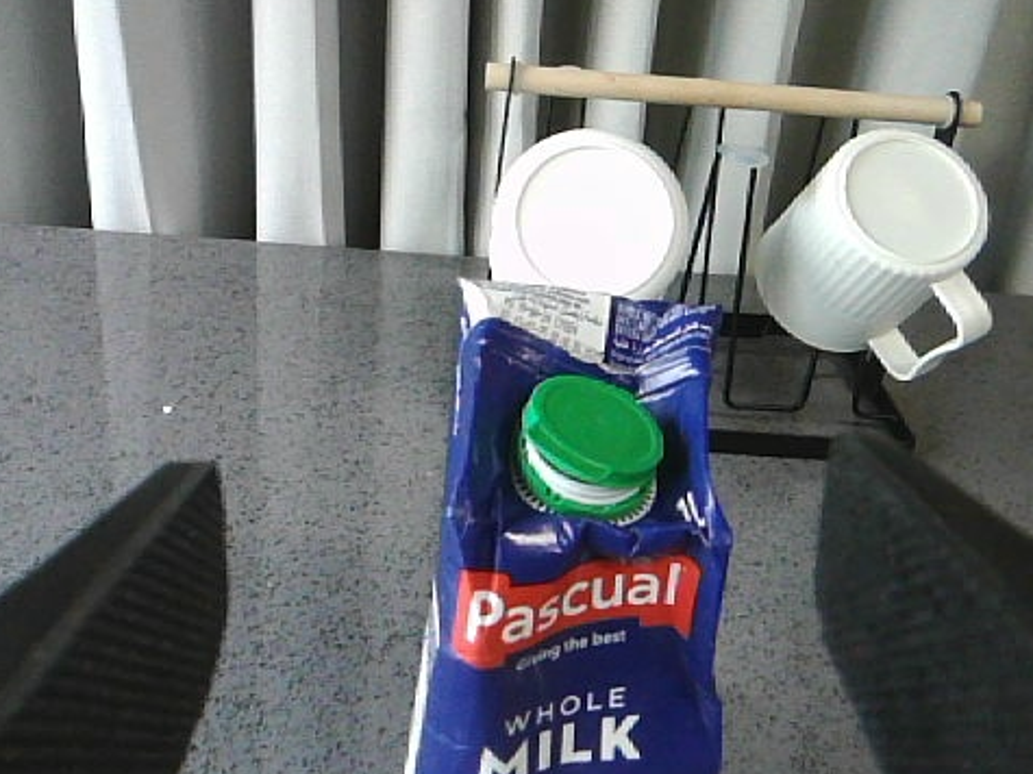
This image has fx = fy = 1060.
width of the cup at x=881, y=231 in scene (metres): 0.098
